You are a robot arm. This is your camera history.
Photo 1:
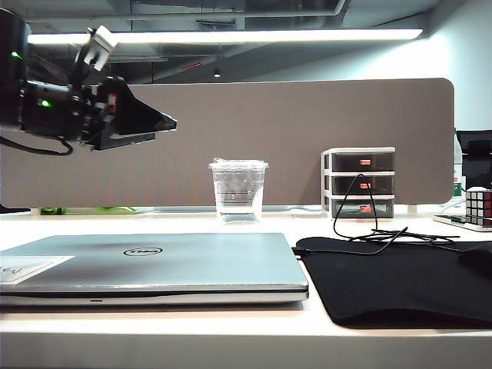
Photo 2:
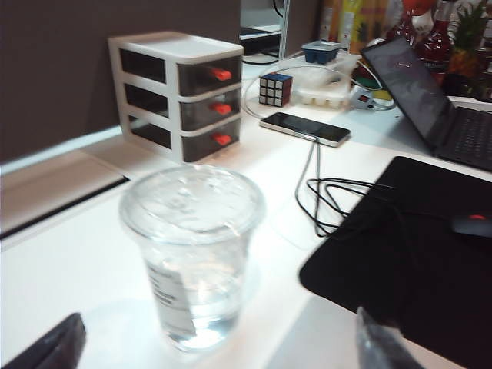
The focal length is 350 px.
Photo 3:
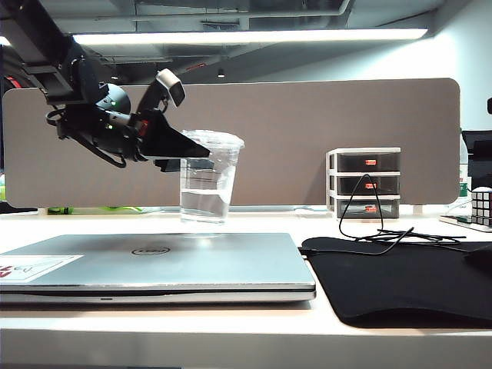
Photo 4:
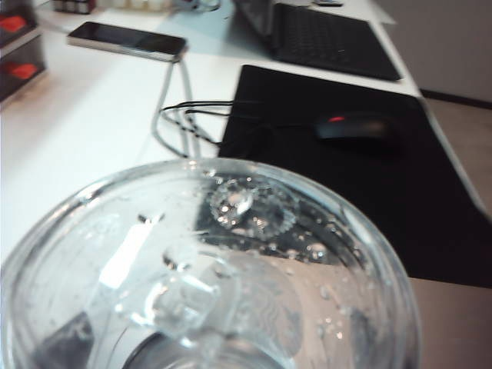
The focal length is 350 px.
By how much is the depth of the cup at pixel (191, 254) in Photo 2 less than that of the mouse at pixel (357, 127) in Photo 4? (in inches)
8 inches
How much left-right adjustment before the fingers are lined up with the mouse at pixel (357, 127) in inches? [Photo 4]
right: 5 inches
